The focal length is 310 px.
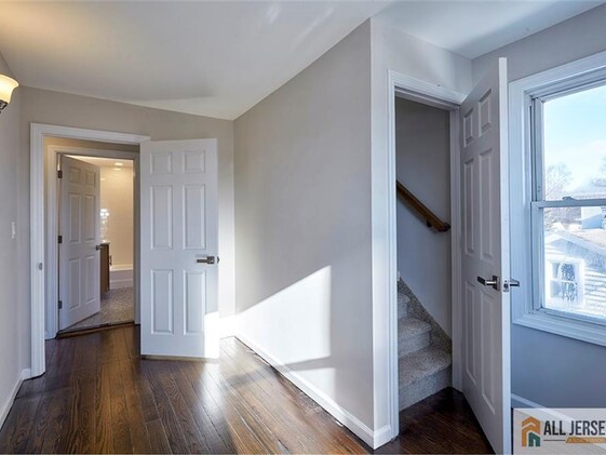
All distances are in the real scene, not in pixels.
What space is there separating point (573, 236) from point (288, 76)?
2192mm

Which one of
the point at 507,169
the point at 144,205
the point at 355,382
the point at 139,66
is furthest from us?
the point at 144,205

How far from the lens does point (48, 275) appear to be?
333 cm

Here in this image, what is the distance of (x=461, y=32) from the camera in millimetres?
1907

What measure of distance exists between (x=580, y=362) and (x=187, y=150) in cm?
326

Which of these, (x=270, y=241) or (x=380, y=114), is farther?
(x=270, y=241)

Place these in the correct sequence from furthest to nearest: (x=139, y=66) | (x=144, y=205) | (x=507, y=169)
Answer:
(x=144, y=205) → (x=139, y=66) → (x=507, y=169)

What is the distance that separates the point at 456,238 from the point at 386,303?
88 centimetres

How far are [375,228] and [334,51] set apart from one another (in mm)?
1184

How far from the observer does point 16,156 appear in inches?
96.3

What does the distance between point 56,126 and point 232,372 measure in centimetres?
256

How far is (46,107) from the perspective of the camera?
2.68 m

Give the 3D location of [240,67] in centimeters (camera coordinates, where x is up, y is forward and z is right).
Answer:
(118, 233, -46)

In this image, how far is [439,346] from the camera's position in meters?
2.47

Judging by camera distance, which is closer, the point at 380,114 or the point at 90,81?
the point at 380,114

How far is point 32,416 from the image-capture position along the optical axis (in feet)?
6.70

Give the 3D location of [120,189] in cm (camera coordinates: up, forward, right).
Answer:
(77, 644, -372)

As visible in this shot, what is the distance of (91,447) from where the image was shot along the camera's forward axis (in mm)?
1742

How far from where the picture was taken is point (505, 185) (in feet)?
5.14

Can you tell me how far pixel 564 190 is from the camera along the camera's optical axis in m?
1.89

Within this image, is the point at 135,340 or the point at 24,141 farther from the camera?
the point at 135,340

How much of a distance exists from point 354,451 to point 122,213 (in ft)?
21.0

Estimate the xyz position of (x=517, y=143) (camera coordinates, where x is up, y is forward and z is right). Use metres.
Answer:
(0.55, 2.03, 1.40)
